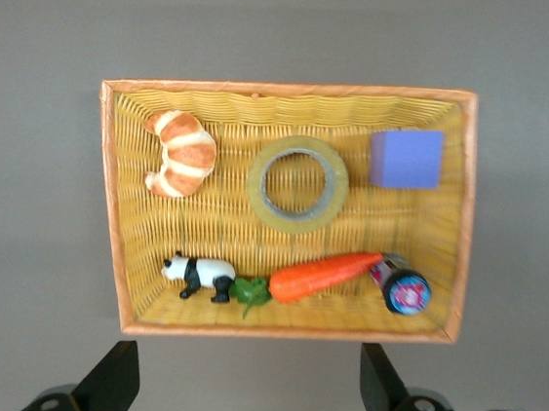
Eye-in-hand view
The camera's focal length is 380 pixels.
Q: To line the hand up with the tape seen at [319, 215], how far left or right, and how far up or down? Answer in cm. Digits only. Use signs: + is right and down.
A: (6.2, -4.6)
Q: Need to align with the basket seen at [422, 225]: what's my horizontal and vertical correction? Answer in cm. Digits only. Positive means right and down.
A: (19.6, -3.1)
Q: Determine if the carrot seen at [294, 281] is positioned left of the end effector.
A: no
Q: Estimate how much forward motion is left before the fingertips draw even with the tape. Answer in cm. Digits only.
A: 27.3
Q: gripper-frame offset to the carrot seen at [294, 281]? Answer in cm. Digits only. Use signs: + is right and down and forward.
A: (3.6, 3.6, 29.4)
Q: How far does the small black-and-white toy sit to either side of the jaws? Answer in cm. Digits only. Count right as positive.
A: -8.0
